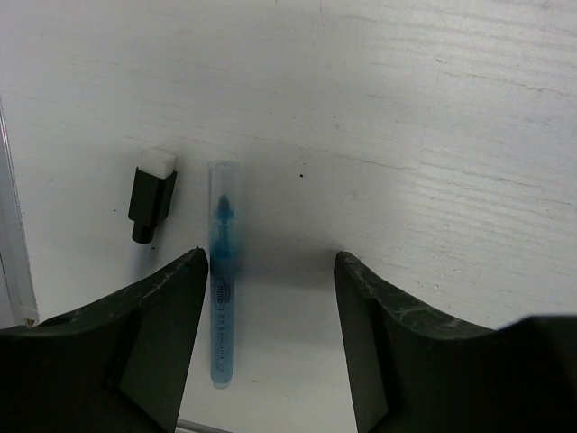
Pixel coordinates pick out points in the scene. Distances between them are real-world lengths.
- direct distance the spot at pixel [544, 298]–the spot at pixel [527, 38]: 10.0 cm
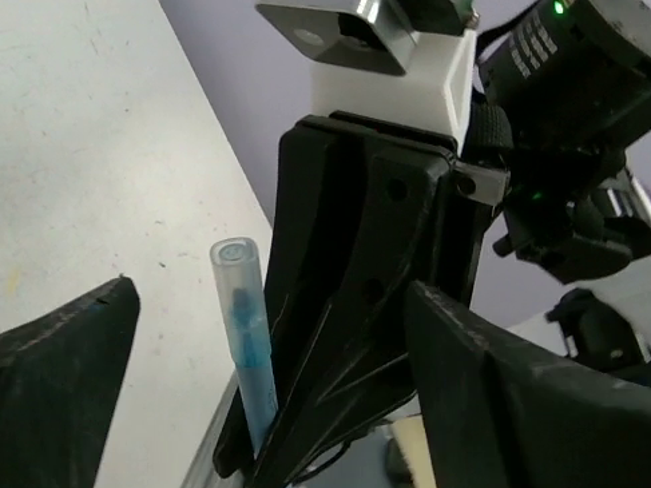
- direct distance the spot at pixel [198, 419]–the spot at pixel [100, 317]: 42.0 cm
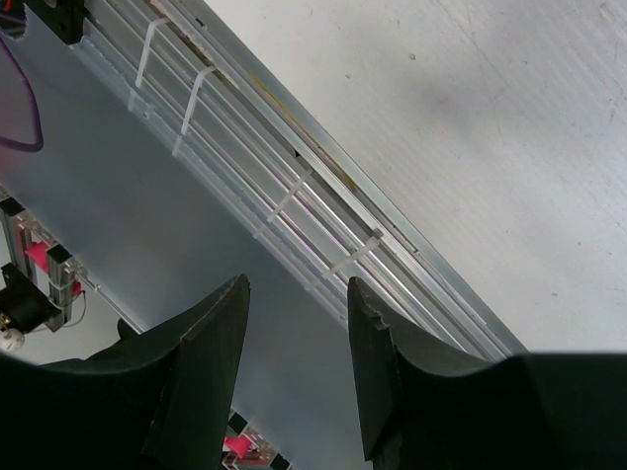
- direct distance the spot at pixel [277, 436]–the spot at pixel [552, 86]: 63.8 cm
